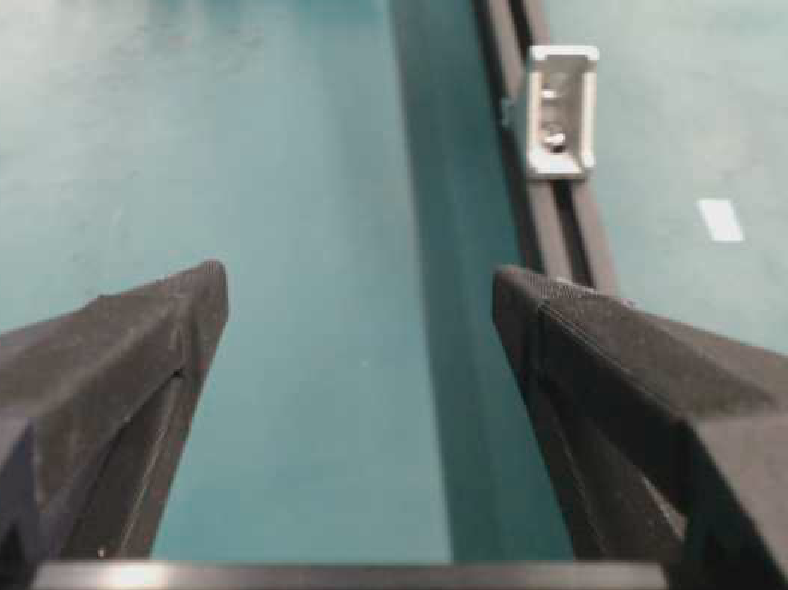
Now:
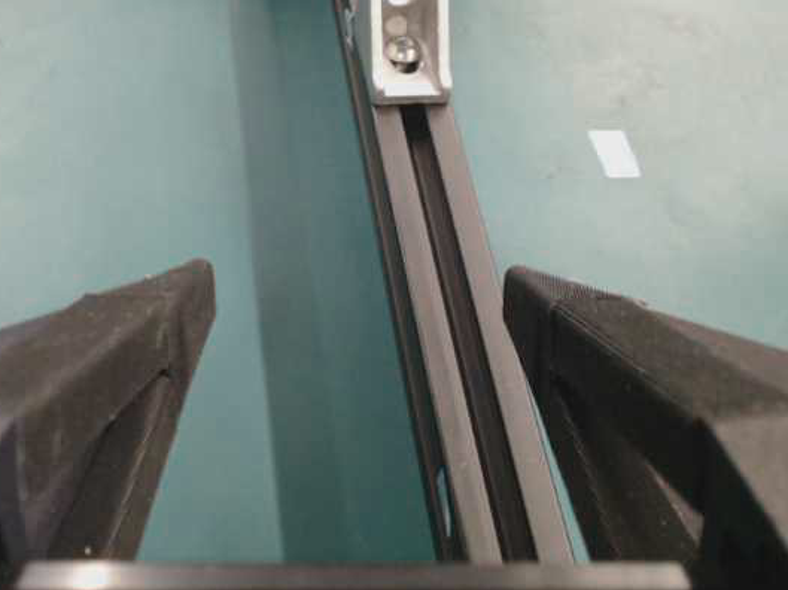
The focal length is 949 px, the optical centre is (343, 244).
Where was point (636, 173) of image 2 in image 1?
[740, 238]
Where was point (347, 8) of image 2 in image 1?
[505, 96]
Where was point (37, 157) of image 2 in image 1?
[249, 207]
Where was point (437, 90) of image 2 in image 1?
[579, 168]
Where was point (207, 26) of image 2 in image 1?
[379, 101]
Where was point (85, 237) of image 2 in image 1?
[289, 273]
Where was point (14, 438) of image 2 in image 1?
on the gripper
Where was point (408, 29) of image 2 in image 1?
[557, 117]
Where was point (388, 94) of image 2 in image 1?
[540, 171]
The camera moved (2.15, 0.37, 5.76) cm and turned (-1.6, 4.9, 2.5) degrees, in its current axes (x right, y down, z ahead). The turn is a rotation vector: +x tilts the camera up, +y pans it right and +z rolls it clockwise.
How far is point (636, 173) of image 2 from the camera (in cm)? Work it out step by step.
Match in image 1: (740, 238)
Lens distortion: small
With the camera's turn undone = (740, 238) rotated by (1.6, -4.9, -2.5) degrees = (647, 197)
Parallax in y = 197 - 173 = 24 px
Pixels from centre = 197 - 244 = -47 px
Depth = (focal length * move down - pixels from centre * move ahead) / parallax = (949 * 0.37 - (-47) * 5.76) / 24 = (351.13 - (-270.72)) / 24 = 621.85 / 24 = 25.9 cm
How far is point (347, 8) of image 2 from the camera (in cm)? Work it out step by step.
Match in image 1: (505, 96)
Lens distortion: small
With the camera's turn undone = (505, 96) rotated by (1.6, -4.9, -2.5) degrees = (416, 65)
Parallax in x = 416 - 347 = 69 px
Pixels from centre = 416 - 343 = 73 px
Depth = (focal length * move right - pixels from centre * move ahead) / parallax = (949 * 2.15 - 73 * 5.76) / 69 = (2040.35 - 420.48) / 69 = 1619.87 / 69 = 23.5 cm
